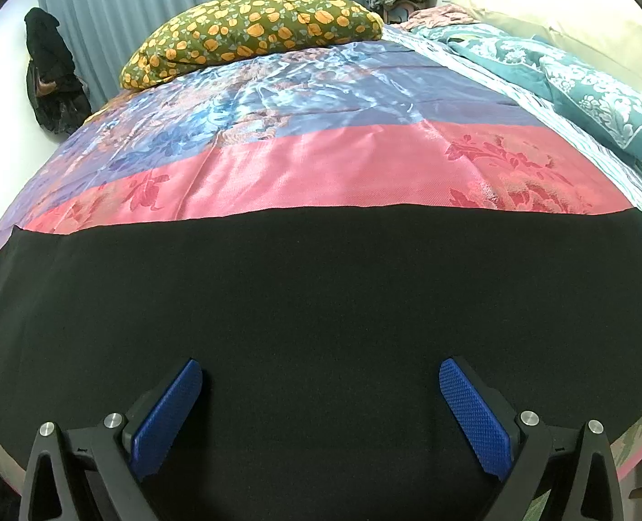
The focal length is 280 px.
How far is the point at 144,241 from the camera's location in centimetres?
16.2

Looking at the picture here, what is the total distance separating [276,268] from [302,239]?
0.86 inches

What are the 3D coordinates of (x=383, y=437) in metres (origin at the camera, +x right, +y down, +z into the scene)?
(0.023, 0.064, 0.085)

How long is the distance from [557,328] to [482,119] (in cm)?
28.4

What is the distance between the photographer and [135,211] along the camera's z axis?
211mm

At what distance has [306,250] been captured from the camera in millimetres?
141

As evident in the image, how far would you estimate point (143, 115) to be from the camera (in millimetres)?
465

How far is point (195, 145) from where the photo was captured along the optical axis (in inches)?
11.23

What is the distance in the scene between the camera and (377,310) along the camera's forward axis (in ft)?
0.386

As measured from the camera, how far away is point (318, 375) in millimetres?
102

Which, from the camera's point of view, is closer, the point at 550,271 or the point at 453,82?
the point at 550,271

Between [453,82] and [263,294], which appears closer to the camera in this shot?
[263,294]

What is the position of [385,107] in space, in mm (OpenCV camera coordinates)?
(79, -188, 299)

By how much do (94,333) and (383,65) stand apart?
0.643 meters

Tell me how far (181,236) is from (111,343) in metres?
0.079

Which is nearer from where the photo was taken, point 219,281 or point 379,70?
point 219,281

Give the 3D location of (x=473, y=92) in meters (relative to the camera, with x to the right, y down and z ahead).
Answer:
(0.249, -0.282, 0.349)

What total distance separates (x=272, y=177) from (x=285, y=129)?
0.097 m

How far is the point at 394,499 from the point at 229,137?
13.28 inches

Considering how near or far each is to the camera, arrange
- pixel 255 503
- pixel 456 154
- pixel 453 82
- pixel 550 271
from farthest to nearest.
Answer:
pixel 453 82, pixel 456 154, pixel 550 271, pixel 255 503

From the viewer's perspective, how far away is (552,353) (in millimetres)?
92

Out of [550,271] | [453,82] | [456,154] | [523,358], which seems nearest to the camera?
[523,358]

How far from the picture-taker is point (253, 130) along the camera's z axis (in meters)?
0.285
